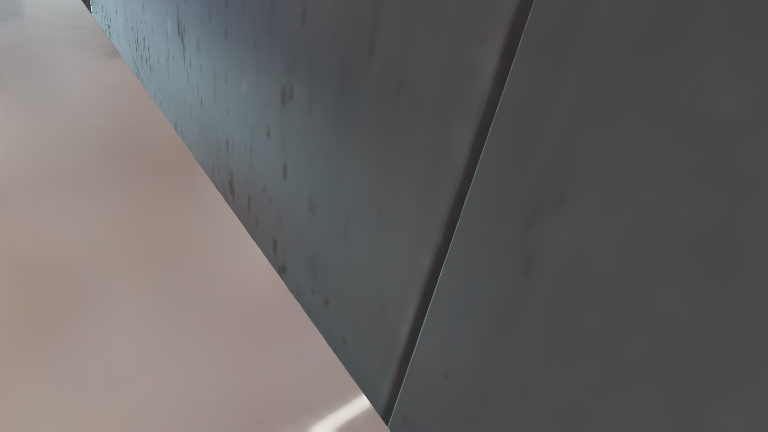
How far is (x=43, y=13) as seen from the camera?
526 mm

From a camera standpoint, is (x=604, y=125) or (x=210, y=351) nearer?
(x=604, y=125)

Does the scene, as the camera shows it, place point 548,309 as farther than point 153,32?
No

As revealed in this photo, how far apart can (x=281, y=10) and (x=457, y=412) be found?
160mm

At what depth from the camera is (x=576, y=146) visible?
7.6 centimetres

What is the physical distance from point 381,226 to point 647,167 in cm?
7.8

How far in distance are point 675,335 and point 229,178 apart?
234mm

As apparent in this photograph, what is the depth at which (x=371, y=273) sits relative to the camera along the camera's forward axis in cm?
13.8

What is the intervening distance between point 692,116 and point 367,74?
0.281ft

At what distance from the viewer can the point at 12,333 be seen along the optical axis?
12.0 cm

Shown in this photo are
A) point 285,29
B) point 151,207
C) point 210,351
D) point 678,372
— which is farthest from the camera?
point 151,207

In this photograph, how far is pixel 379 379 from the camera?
0.144 meters

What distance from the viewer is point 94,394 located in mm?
109

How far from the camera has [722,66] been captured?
5.7 cm

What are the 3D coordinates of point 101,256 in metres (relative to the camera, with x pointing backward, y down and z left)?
(-0.155, 0.016, 0.112)

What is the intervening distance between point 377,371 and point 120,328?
0.088m

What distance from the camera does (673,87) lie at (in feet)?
0.204

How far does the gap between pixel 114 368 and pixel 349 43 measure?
12.3 centimetres

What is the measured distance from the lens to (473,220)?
0.322 feet

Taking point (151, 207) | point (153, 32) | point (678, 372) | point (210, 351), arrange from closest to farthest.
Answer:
point (678, 372), point (210, 351), point (151, 207), point (153, 32)

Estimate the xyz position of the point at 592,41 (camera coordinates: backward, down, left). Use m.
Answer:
(-0.070, -0.031, -0.038)

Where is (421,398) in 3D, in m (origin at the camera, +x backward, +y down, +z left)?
(-0.126, 0.059, -0.012)

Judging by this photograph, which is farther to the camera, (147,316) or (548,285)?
(147,316)
